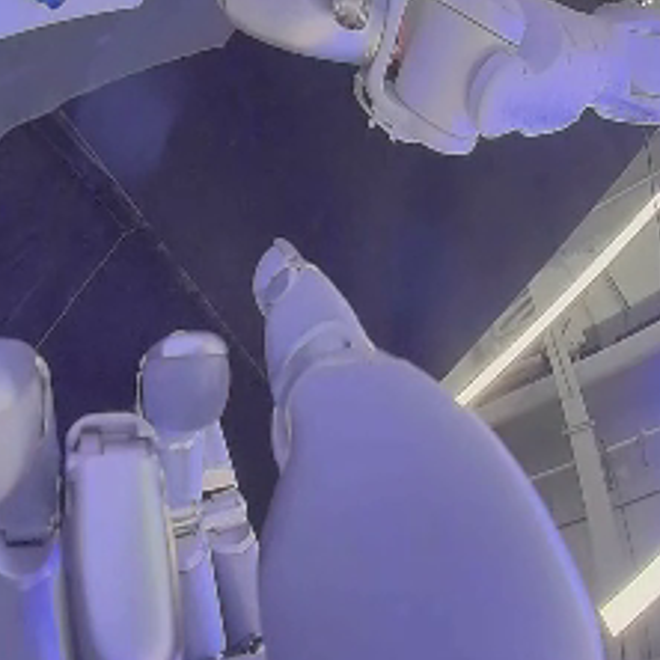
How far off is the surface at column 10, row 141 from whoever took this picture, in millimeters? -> Roughly 601 millimeters from the viewpoint.
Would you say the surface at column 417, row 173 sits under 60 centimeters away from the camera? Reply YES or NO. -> NO.
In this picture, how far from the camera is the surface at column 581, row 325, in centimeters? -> Depth: 308.6 centimeters.
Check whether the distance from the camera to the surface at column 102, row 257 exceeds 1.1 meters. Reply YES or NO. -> NO.
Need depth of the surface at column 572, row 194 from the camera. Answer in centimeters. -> 131.4 centimeters or so.
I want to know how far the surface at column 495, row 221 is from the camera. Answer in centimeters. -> Its depth is about 127.6 centimeters.
